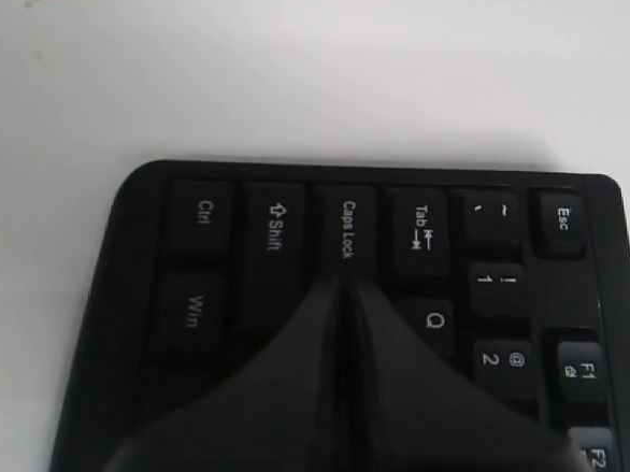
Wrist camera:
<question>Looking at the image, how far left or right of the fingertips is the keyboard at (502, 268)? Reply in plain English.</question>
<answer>The sideways correction needed to align the end effector with the keyboard is 4.1 centimetres to the right.</answer>
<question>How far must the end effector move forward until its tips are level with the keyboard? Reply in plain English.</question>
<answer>The remaining forward travel before the fingers are even with the keyboard is 2.0 centimetres.</answer>
